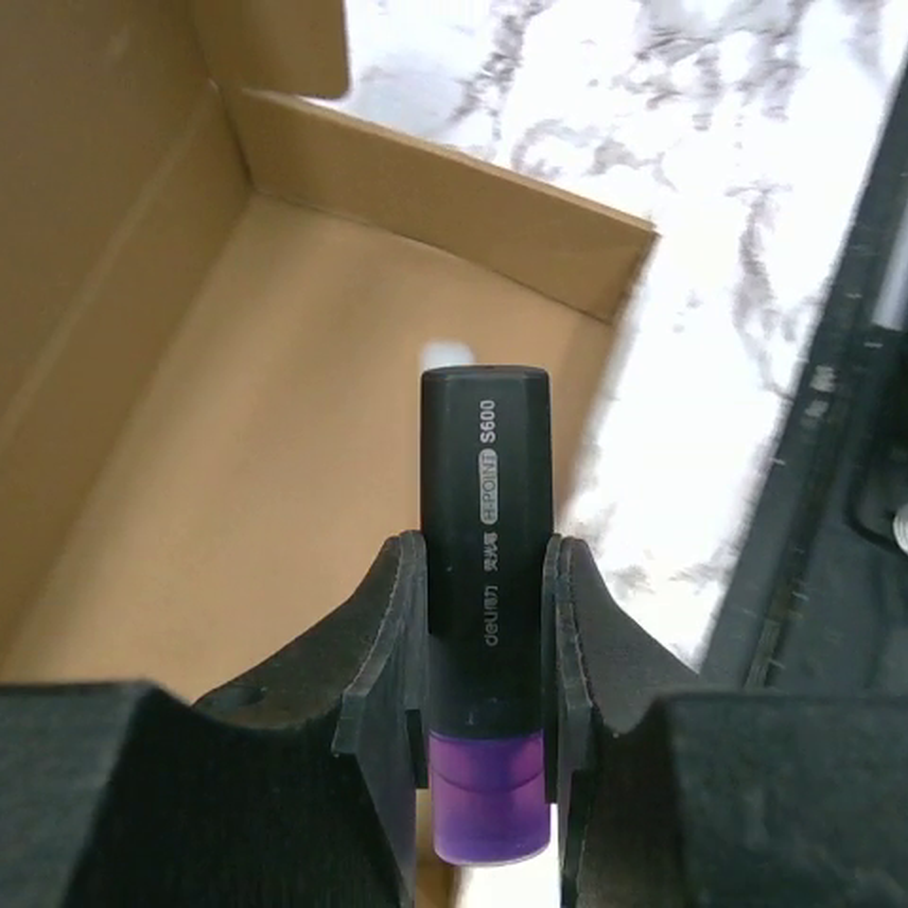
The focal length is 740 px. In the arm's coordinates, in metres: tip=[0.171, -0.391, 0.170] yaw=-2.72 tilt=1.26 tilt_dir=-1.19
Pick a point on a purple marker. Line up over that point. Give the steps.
Purple marker: pixel (487, 415)
Going straight down, the gripper lands at: (495, 557)
Error right in the image ≈ -0.004 m
Error up in the image ≈ 0.020 m
Image right, in the arm's axes = (cos(yaw), sin(yaw)) = (cos(-2.72), sin(-2.72)) = (-0.912, -0.409)
Image up, in the arm's axes = (-sin(yaw), cos(yaw)) = (0.409, -0.912)
Move = error right × image right + error up × image up = -0.004 × (-0.912, -0.409) + 0.020 × (0.409, -0.912) = (0.012, -0.017) m
New position = tip + move = (0.171, -0.391) + (0.012, -0.017) = (0.183, -0.408) m
Length of the move = √(0.012² + (-0.017)²) = 0.021 m
Lined up before moving (within 0.02 m)? 0.021 ≥ 0.02, so no
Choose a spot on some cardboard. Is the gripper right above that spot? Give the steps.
Cardboard: pixel (192, 273)
Going straight down, the gripper lands at: (495, 557)
Error right in the image ≈ -0.119 m
Error up in the image ≈ 0.154 m
Image right, in the arm's axes = (cos(yaw), sin(yaw)) = (cos(-2.72), sin(-2.72)) = (-0.912, -0.409)
Image up, in the arm's axes = (-sin(yaw), cos(yaw)) = (0.409, -0.912)
Move = error right × image right + error up × image up = -0.119 × (-0.912, -0.409) + 0.154 × (0.409, -0.912) = (0.172, -0.092) m
New position = tip + move = (0.171, -0.391) + (0.172, -0.092) = (0.343, -0.483) m
Length of the move = √(0.172² + (-0.092)²) = 0.195 m
Lined up (within 0.02 m)? 0.195 ≥ 0.02, so no
